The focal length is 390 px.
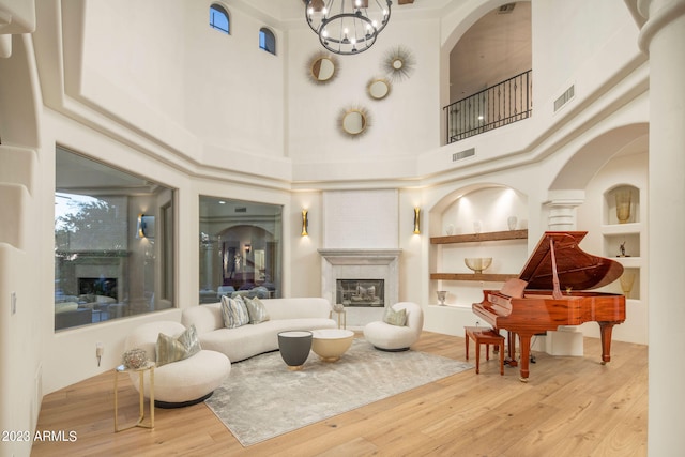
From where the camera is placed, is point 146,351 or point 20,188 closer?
point 20,188

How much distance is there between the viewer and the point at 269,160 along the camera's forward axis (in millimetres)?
7793

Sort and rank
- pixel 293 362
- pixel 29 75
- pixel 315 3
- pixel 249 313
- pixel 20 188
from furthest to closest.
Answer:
pixel 315 3
pixel 249 313
pixel 293 362
pixel 29 75
pixel 20 188

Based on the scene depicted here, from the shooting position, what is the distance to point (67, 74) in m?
3.82

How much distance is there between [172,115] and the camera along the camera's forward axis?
253 inches

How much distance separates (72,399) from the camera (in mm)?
3906

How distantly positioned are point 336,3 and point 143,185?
5689mm

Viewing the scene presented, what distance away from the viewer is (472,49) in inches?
388

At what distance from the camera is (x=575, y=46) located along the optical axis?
5.04 metres

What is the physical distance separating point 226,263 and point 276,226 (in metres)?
1.32

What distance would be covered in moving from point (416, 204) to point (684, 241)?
626 centimetres

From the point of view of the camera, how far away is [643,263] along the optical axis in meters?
6.58

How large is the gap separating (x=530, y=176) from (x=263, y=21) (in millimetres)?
6045

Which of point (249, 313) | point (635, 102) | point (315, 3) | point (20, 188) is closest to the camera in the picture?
point (20, 188)

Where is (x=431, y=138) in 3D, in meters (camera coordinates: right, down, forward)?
(1.80, -1.81, 7.93)

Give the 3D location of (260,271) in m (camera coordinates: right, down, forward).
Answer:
(-1.65, 0.86, 7.91)

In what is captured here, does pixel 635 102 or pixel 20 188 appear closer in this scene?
pixel 20 188

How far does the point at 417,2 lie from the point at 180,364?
7.89m

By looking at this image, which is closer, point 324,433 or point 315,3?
point 324,433

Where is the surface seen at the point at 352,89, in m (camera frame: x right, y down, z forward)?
(0.21, -2.93, 8.30)

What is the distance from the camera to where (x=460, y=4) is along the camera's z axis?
25.2ft

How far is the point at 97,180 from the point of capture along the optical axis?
5.01m

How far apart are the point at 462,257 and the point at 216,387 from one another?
5.25m
